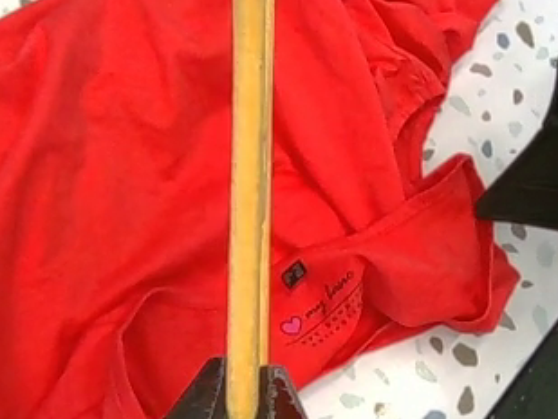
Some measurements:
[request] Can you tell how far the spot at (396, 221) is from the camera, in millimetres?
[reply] about 446 mm
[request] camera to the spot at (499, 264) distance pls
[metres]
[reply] about 0.465 m
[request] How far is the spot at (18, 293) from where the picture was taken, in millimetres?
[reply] about 361 mm
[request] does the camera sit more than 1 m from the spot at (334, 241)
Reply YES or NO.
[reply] NO
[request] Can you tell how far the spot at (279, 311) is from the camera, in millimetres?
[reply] about 422 mm
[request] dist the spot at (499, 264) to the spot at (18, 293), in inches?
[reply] about 11.8 in
